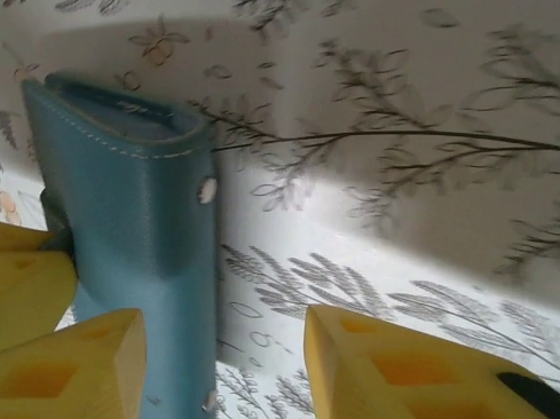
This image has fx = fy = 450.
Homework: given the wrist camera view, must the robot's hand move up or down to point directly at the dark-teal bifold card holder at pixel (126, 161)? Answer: up
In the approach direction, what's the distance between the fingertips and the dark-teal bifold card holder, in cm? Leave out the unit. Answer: 2.0
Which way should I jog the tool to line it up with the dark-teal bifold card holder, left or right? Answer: left
